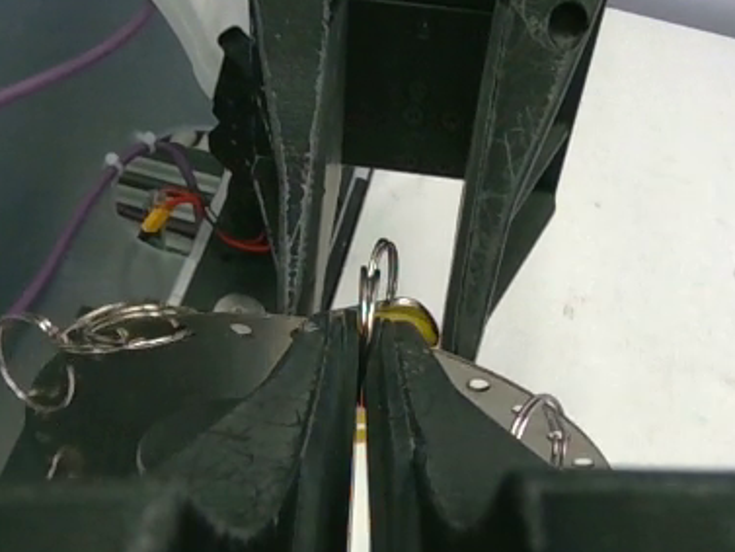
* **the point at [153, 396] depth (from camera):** 16.2 cm
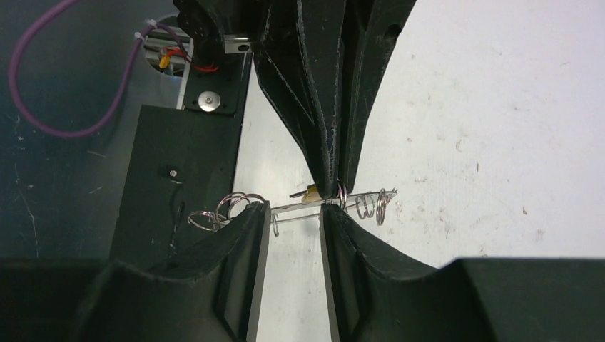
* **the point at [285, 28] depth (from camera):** 13.8 cm
